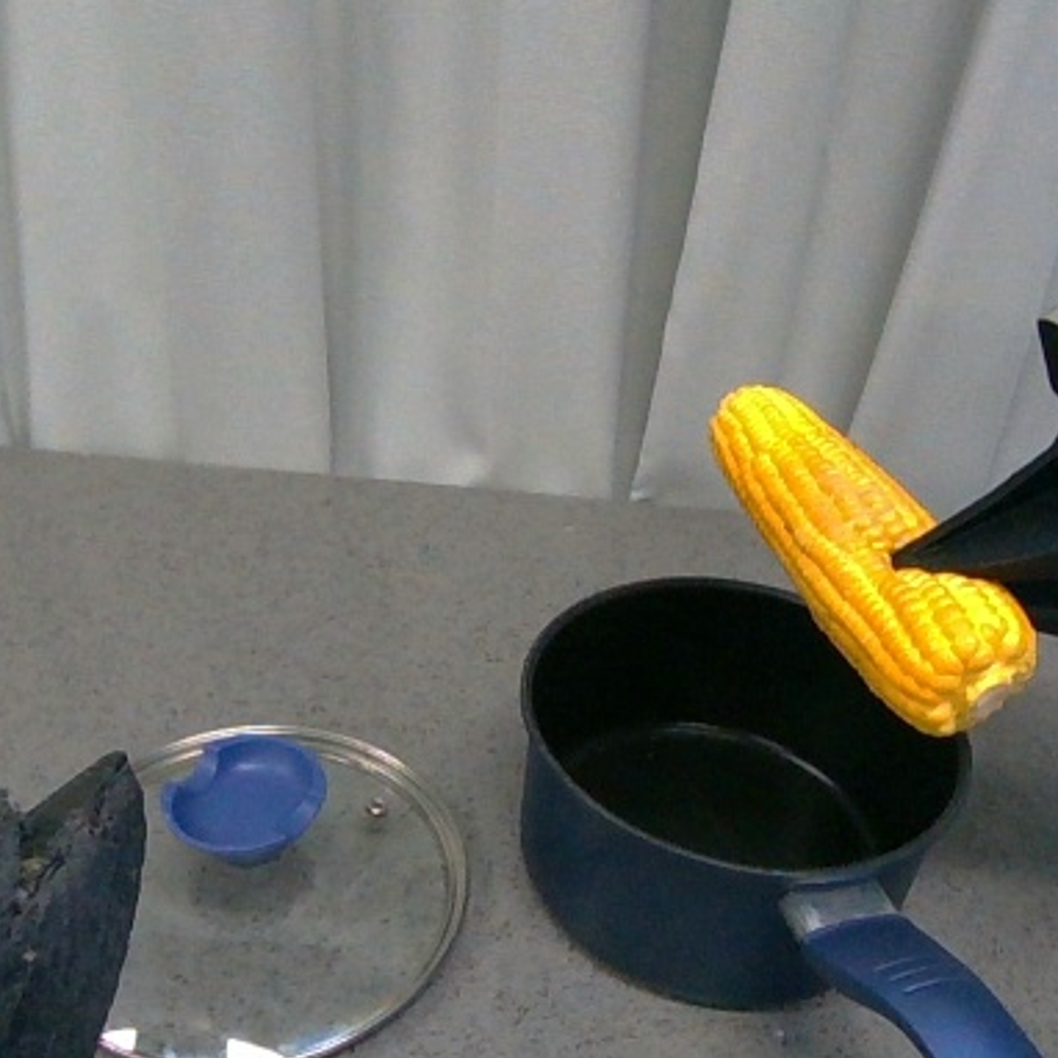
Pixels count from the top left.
**Question:** For my lab report, what is the width of the corn at pixel (943, 643)? (Unit: centimetres) Return JSON.
**Answer:** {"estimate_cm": 4.6}

**Question:** I want to know how far the corn at pixel (943, 643) is from the camera. (Unit: centimetres) Return JSON.
**Answer:** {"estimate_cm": 31.1}

**Question:** How far off is the pot at pixel (732, 812) from whoever took this picture? (Unit: centimetres) Return JSON.
**Answer:** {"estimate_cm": 48.6}

